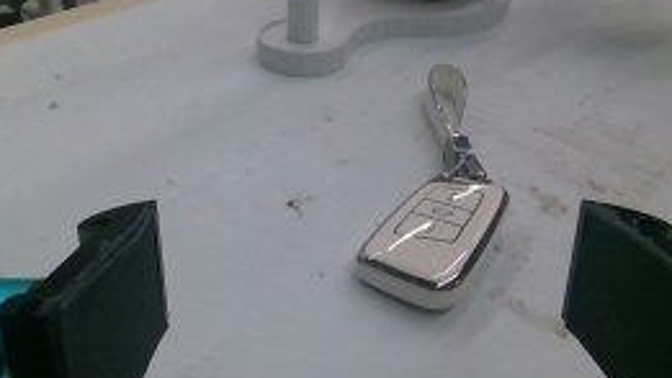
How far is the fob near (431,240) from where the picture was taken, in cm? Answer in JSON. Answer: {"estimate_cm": 20.4}
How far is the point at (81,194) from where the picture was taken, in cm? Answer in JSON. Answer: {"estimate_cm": 24.0}
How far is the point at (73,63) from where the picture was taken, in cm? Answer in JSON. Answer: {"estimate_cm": 33.9}
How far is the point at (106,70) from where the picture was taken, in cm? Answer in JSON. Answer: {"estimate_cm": 33.3}
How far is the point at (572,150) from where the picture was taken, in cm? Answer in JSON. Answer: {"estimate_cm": 29.5}
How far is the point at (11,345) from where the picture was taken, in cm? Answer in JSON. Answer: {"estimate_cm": 6.4}
